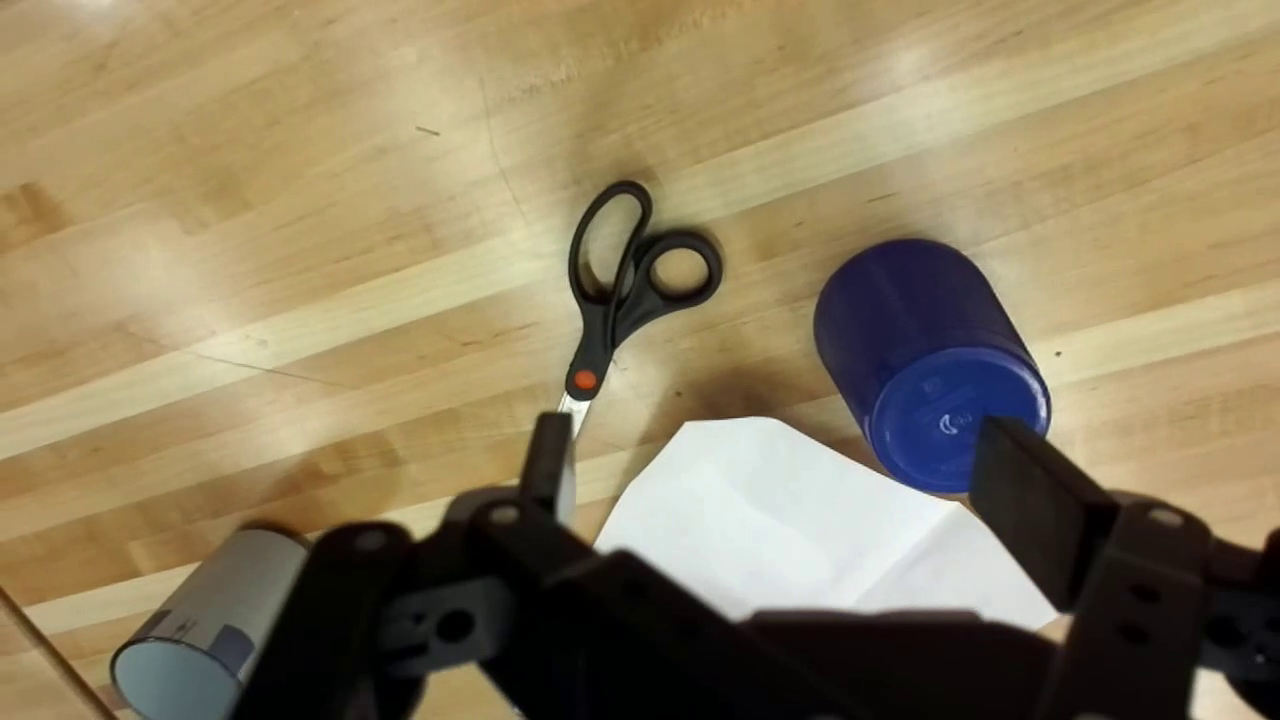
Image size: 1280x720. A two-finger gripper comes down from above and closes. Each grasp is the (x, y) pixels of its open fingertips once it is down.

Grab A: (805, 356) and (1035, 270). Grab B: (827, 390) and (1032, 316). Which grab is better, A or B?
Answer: B

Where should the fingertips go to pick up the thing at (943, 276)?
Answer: [[827, 410], [1040, 313]]

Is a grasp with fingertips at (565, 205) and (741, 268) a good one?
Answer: Yes

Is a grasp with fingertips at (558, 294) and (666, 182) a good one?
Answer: Yes

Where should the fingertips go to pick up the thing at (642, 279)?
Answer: [[544, 230], [654, 340]]

